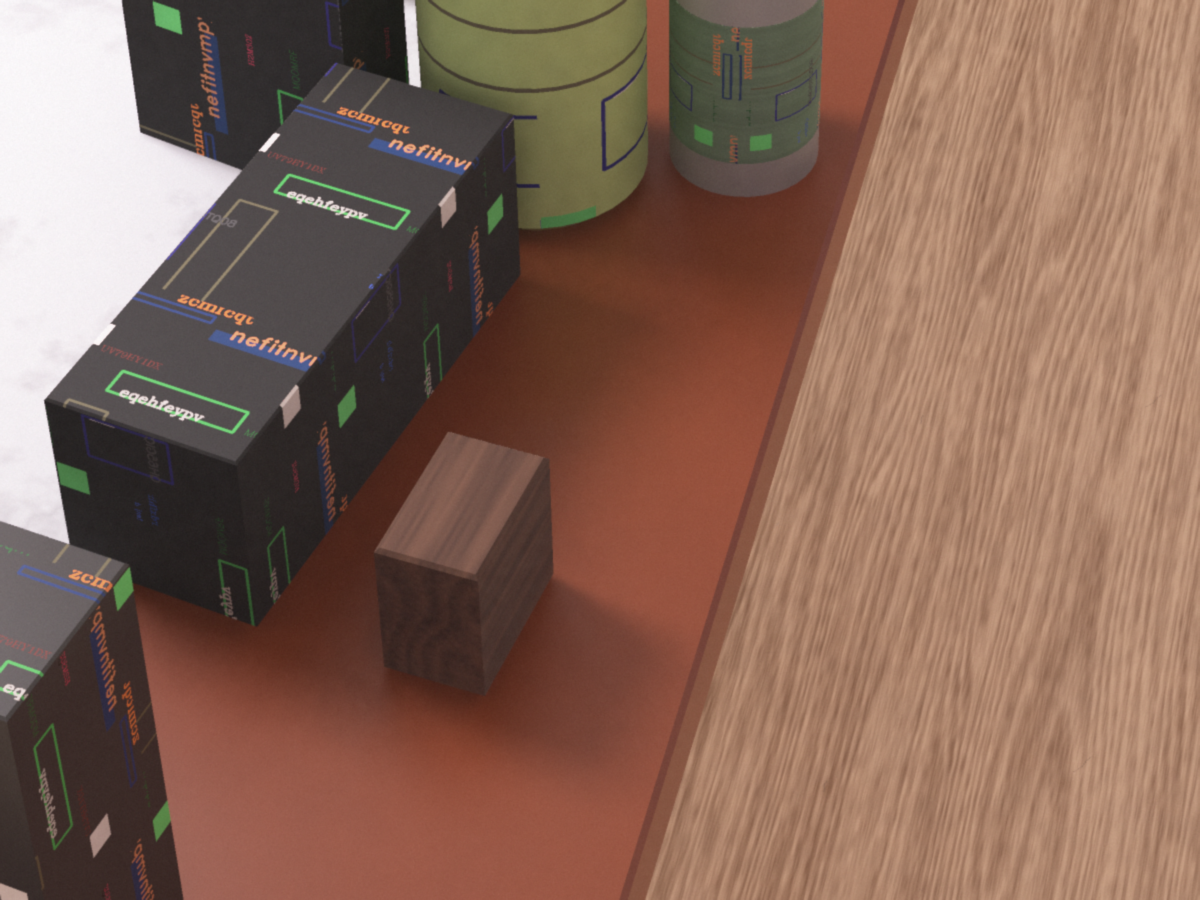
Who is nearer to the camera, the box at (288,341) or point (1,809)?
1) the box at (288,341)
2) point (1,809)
2)
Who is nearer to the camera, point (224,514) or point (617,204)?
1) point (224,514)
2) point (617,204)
1)
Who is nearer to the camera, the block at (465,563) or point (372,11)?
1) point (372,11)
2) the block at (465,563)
2)
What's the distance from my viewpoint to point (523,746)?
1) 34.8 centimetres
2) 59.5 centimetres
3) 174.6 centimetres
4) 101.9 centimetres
4)
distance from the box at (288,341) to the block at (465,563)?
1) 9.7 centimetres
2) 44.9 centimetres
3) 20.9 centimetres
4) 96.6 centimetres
1)
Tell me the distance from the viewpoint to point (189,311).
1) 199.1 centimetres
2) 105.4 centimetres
2)
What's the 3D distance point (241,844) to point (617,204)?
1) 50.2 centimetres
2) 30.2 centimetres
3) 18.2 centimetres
2)
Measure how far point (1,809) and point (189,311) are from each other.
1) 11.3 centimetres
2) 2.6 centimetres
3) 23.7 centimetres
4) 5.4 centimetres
3)
